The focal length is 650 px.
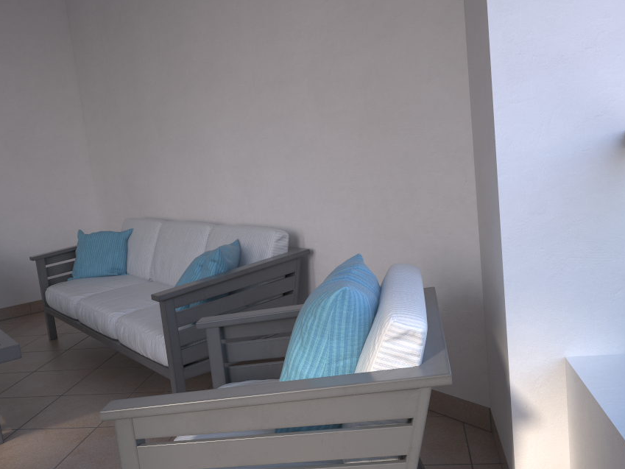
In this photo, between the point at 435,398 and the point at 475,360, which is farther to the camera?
the point at 435,398

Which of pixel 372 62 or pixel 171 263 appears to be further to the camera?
pixel 171 263

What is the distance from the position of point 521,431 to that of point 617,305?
44 cm

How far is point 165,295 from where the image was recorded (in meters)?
2.72

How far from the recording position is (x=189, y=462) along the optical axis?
1491mm

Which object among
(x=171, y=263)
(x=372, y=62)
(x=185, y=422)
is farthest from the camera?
(x=171, y=263)

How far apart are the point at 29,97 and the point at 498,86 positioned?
15.1ft

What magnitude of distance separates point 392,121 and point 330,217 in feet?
2.00

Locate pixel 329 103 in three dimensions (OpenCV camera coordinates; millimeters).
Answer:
(75, -584, 2927)

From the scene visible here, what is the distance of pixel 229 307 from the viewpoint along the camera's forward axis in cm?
293

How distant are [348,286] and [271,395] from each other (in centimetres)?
31

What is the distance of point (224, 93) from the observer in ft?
11.9

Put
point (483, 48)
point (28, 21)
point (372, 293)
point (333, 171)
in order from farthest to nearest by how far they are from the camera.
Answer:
point (28, 21), point (333, 171), point (483, 48), point (372, 293)

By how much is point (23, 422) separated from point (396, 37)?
7.93 feet

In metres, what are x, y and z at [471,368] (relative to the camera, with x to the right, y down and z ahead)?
(0.61, 0.51, 2.52)

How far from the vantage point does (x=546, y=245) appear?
1.78 metres

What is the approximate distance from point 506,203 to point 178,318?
1.55 meters

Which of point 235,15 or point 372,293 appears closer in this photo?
point 372,293

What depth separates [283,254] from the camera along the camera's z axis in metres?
3.14

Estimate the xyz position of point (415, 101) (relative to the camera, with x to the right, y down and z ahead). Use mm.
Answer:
(393, -506, 2520)

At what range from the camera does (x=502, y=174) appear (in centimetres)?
177

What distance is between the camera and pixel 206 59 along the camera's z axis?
3.73m

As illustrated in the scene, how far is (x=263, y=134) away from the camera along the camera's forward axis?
134 inches
